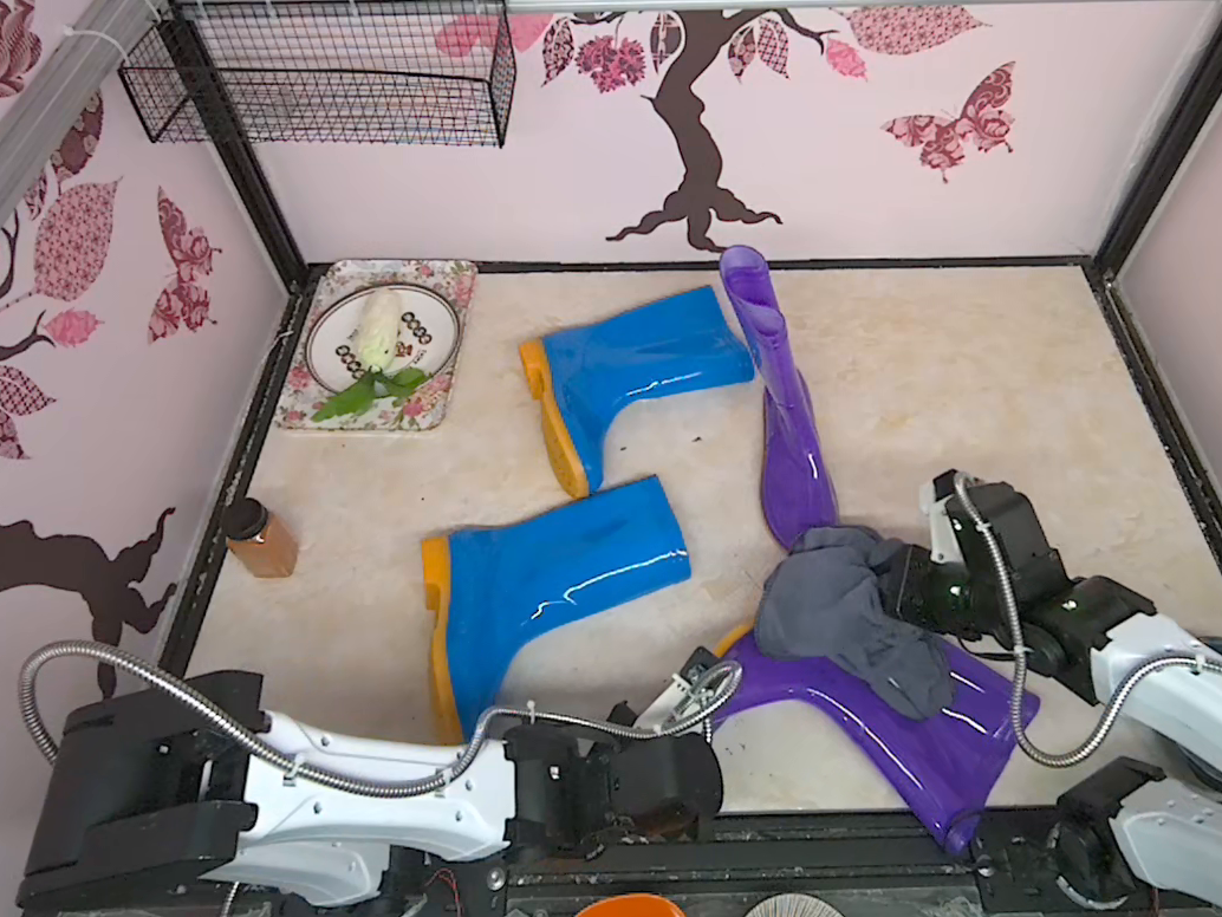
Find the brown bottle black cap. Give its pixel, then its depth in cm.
(264, 544), 87.6 cm
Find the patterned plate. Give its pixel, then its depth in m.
(428, 332), 1.142 m
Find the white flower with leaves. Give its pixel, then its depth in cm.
(378, 318), 110.8 cm
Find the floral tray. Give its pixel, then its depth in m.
(309, 395), 1.086 m
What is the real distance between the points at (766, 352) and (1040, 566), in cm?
30.6
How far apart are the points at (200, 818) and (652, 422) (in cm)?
69.4
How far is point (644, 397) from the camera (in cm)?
106.4
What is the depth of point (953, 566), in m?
0.756
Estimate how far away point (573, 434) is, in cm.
95.6
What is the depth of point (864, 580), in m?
0.803
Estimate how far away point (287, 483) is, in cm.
101.1
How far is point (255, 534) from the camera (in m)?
0.868
